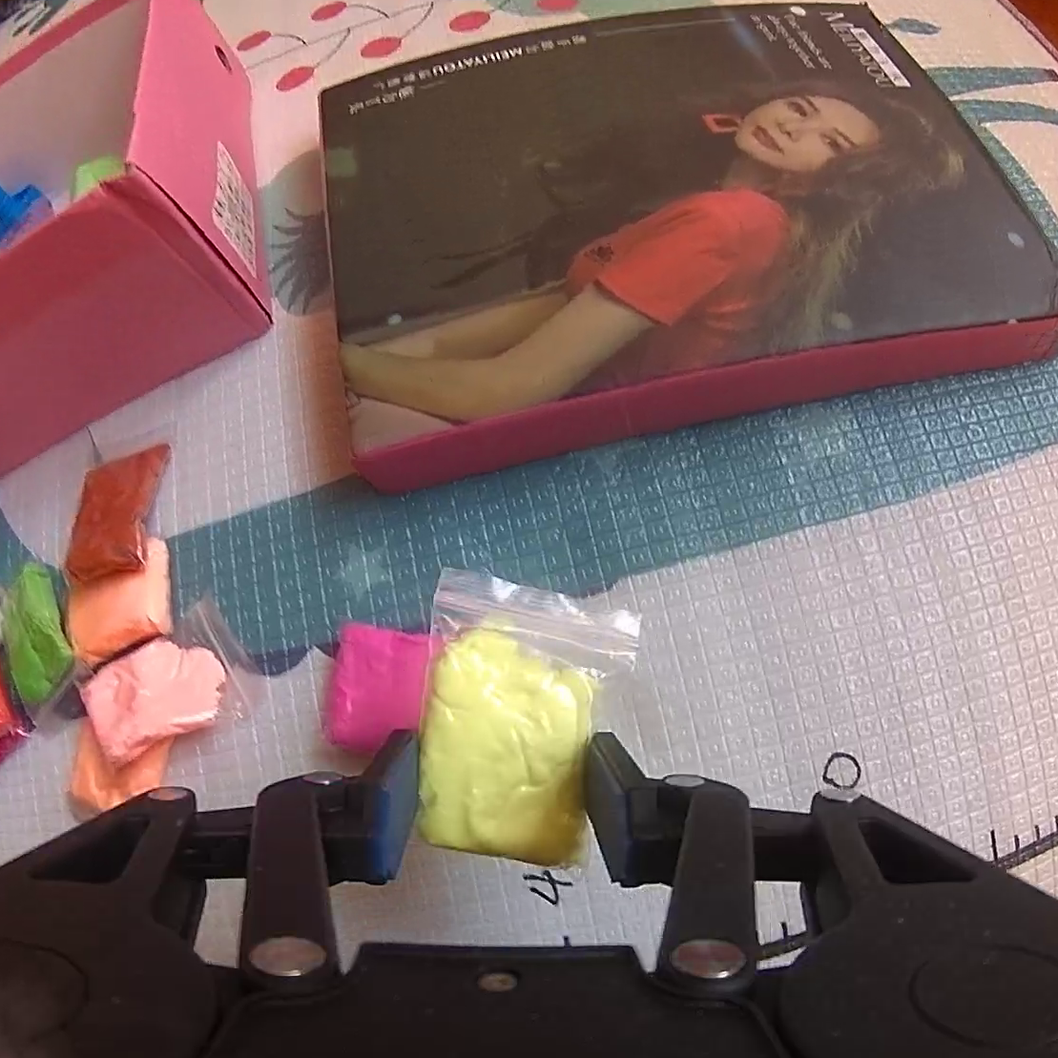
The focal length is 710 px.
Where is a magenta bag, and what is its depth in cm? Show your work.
Location: (377, 685)
Edges: (363, 755), (387, 628)
Size in pixels = sqrt((387 - 363)^2 + (755 - 628)^2) = 129 px
Actual size ≈ 4.2 cm
Depth = focal length * actual size / size in pixels = 710 * 4.2 / 129 = 23.1 cm
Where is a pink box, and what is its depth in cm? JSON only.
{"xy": [19, 351], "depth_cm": 22.0}
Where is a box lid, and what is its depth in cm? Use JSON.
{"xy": [687, 227], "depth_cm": 21.7}
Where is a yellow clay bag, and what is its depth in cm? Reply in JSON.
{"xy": [506, 733], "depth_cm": 13.8}
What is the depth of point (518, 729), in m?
0.139
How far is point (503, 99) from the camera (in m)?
0.243
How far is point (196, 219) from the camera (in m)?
0.208
